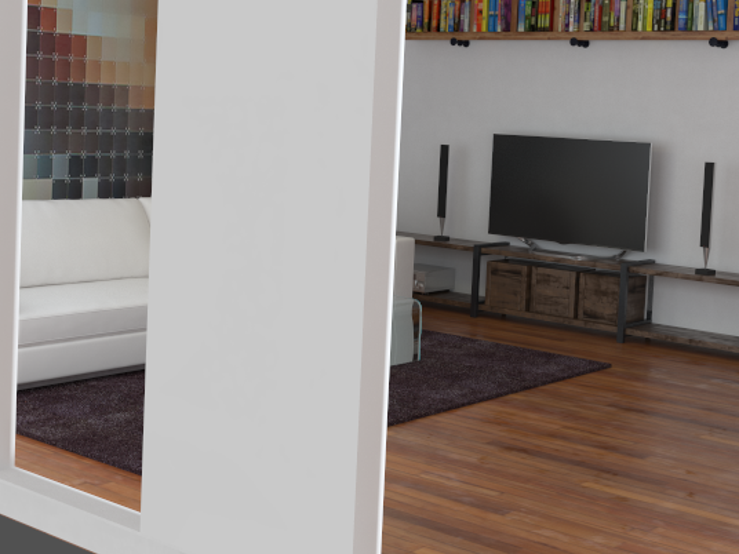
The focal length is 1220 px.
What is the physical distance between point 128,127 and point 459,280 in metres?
2.68

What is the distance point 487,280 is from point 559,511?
411 centimetres

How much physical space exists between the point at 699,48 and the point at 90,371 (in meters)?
4.22

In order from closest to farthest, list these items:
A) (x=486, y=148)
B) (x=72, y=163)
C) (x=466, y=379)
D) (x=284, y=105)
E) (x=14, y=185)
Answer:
(x=284, y=105)
(x=14, y=185)
(x=466, y=379)
(x=72, y=163)
(x=486, y=148)

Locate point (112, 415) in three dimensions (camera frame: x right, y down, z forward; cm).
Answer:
(-110, 59, 540)

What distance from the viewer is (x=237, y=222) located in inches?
126

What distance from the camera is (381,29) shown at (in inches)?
112

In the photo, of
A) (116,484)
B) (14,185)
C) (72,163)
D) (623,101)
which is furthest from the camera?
(623,101)

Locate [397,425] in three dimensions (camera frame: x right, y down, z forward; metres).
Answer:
(0.13, 0.65, 5.48)

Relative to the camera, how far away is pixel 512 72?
27.9 ft

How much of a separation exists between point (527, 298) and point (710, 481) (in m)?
3.50

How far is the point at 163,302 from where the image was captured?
3.41 m

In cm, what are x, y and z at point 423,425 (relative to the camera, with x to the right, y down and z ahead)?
(24, 66, 549)

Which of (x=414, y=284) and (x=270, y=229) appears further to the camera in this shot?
(x=414, y=284)

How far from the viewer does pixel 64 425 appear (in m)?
5.22

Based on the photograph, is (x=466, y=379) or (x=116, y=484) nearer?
(x=116, y=484)

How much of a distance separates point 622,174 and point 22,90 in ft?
15.5

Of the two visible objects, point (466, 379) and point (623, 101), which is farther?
point (623, 101)

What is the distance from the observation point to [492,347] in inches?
286

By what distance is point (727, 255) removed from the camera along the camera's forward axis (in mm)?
7568

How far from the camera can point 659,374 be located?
679 cm

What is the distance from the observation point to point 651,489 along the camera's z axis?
4651mm

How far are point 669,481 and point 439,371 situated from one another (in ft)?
6.48
